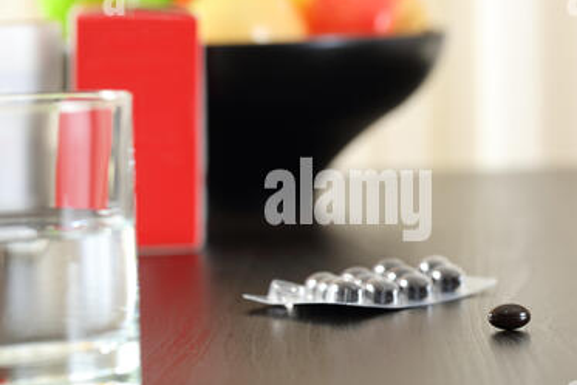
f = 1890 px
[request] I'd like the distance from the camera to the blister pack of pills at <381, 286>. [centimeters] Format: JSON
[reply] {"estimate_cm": 64.4}
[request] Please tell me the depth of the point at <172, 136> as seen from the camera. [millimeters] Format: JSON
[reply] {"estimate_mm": 810}
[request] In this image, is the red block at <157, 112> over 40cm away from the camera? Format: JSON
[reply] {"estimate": true}
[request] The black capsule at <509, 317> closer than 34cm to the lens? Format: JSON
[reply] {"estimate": false}
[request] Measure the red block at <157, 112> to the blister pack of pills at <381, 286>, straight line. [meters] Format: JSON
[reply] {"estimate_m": 0.202}
